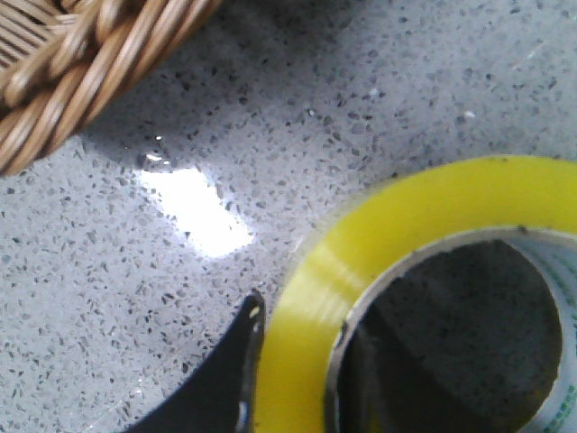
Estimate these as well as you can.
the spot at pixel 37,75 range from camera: 8 centimeters
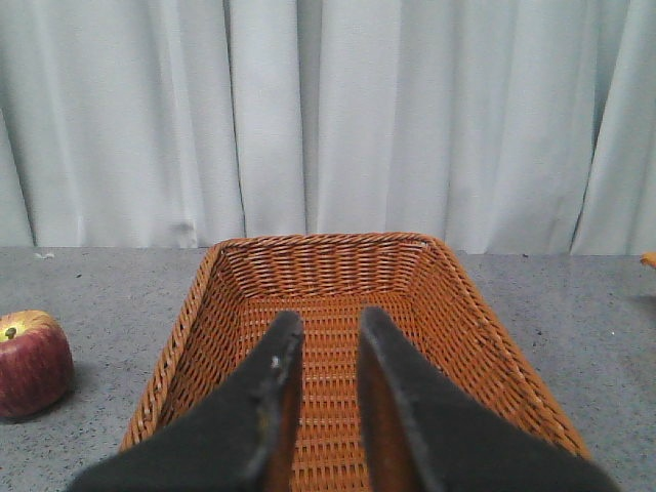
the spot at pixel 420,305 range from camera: 49 centimeters
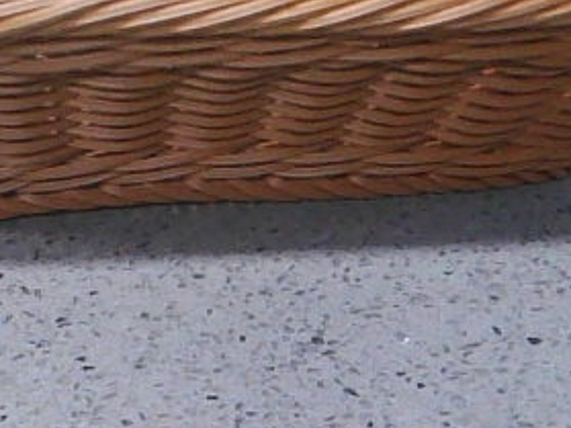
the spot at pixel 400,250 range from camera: 24 centimeters
